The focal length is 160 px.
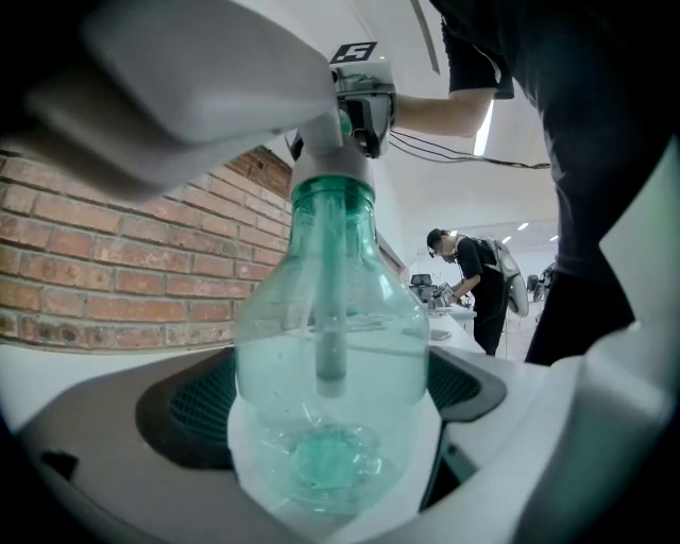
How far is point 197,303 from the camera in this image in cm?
31.9

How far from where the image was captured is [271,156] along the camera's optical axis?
549 mm

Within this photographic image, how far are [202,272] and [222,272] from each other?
5.6 cm

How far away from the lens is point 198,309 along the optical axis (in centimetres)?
31.8

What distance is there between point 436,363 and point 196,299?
1.542 feet

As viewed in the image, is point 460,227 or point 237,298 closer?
point 237,298

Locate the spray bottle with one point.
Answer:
(330,362)

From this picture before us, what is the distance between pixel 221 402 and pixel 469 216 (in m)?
3.536

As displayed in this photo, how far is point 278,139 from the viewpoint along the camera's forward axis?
0.453m

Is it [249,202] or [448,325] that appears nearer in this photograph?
[249,202]

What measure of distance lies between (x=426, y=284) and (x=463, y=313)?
4.844ft

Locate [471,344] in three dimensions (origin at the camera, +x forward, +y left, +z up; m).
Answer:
(0.311, -0.337, -0.186)

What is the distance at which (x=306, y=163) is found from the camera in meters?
0.101

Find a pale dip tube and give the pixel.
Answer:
(328,298)

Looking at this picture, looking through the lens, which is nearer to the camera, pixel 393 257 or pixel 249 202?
pixel 249 202

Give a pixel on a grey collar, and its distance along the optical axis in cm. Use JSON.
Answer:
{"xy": [330, 169], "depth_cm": 8.8}

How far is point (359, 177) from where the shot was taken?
10.6cm

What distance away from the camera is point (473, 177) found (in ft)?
6.306

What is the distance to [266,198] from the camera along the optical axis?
534mm

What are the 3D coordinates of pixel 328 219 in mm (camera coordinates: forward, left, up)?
(84, 4, 27)
